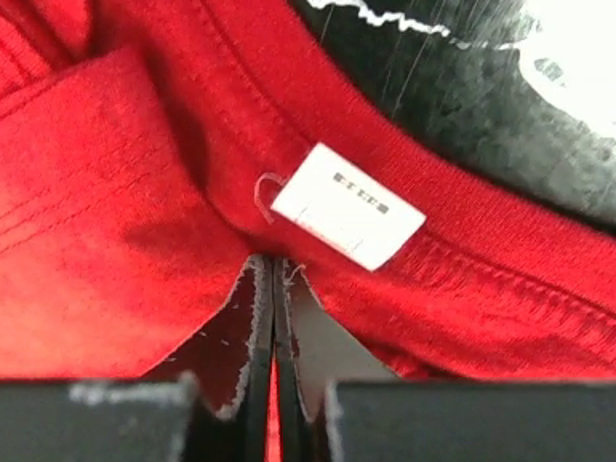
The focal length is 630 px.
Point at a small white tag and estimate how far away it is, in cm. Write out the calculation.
Pixel: (332, 200)
Edge pixels: (295, 175), (401, 247)
Span in pixels = √((401 - 295)² + (247 - 175)²) = 128 px
Actual span ≈ 2.6 cm
Depth = focal length · actual span / span in pixels = 630 · 2.6 / 128 = 12.8 cm
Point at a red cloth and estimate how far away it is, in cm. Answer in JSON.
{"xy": [40, 69], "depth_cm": 12.7}
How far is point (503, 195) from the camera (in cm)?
12.5
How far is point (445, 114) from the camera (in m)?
0.123
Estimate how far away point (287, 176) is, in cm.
13.0
